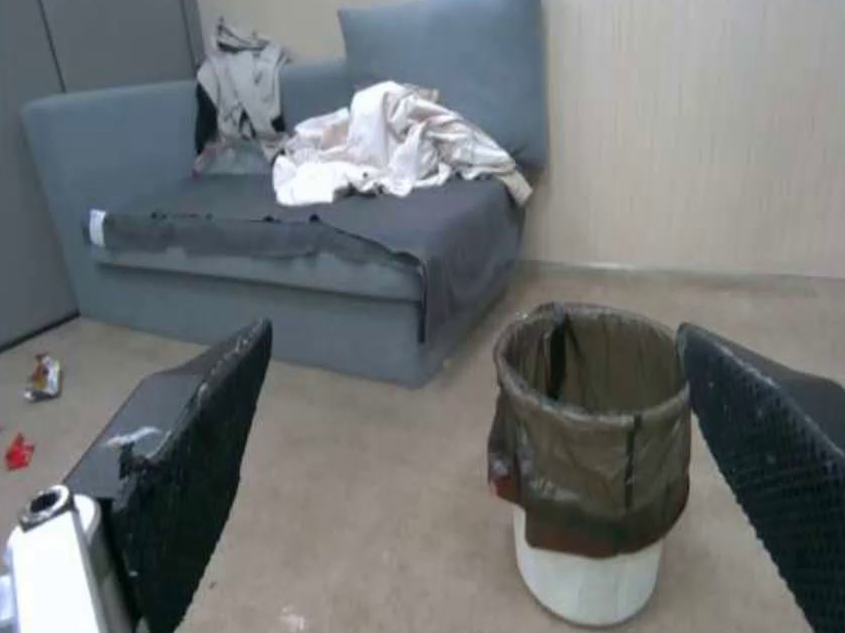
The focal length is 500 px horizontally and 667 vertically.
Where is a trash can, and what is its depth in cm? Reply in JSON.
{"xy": [590, 463], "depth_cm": 53.6}
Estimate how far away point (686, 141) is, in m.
1.420
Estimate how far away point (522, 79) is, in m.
1.452
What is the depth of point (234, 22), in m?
1.986
